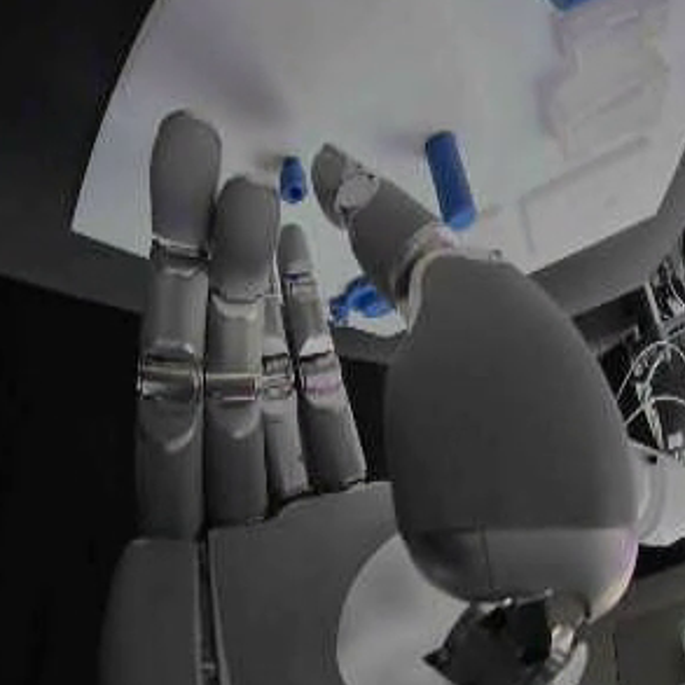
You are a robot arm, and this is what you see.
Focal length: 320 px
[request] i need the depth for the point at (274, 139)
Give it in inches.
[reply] 5.5 in.
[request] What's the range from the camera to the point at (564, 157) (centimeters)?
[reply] 16.6 cm.
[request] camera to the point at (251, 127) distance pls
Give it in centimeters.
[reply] 13.3 cm.
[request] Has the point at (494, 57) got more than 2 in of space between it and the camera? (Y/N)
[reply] Y.
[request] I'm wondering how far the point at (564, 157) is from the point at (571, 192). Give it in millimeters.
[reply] 38 mm.
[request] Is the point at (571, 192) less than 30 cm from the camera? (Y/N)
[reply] Y.
